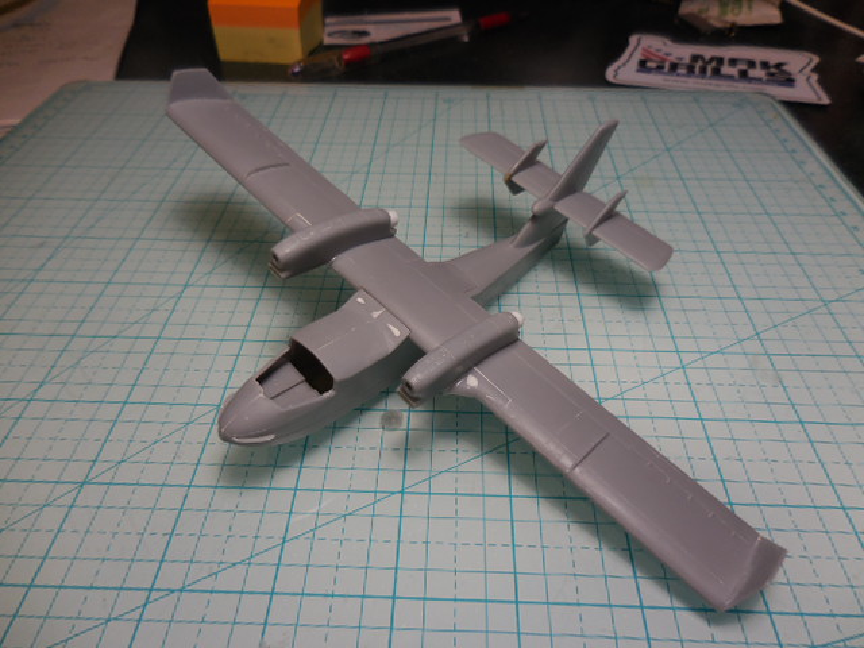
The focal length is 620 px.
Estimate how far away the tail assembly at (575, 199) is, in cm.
19.7
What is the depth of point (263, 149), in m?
0.18
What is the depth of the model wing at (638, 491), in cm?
14.1
